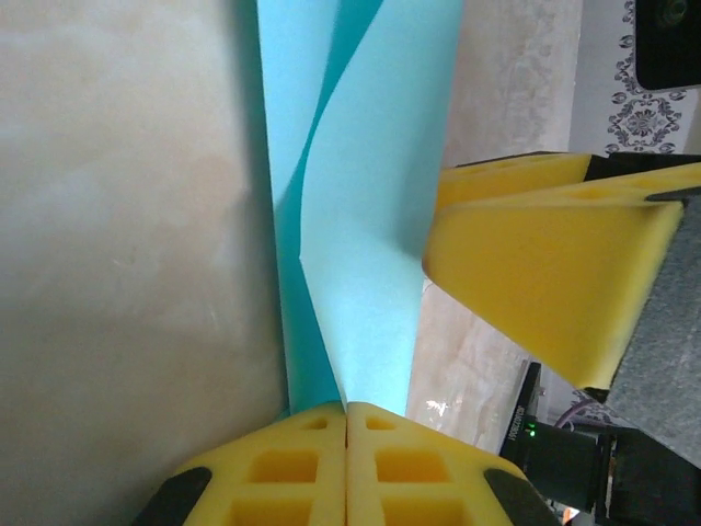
[INFO] distance camera to the point at (267,261): 8 cm
[INFO] distance camera to the point at (479,103): 18 cm
[INFO] distance camera to the point at (668,73): 13 cm
[INFO] distance camera to the point at (252,164): 7 cm
[INFO] distance camera to the point at (694,328): 7 cm
[INFO] distance camera to the point at (403,284): 10 cm
[INFO] camera range to the point at (321,324): 9 cm
[INFO] true distance the point at (694,328) to the point at (668,73): 10 cm
